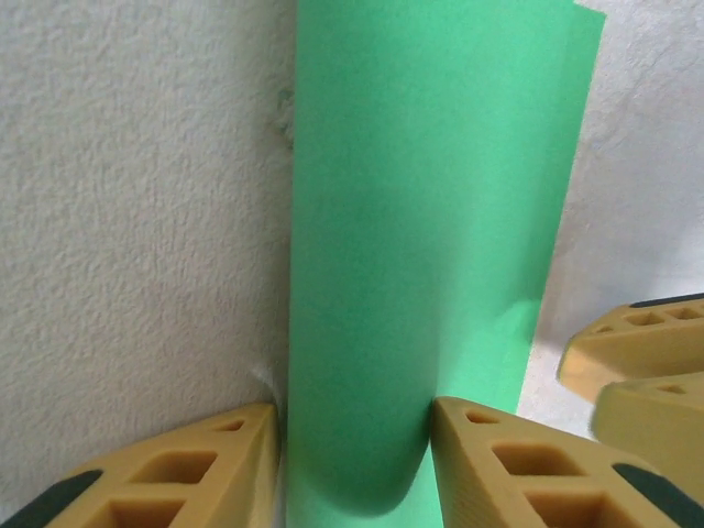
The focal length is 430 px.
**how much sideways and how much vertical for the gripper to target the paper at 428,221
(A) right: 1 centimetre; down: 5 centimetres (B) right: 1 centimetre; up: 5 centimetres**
(B) right: 1 centimetre; up: 5 centimetres

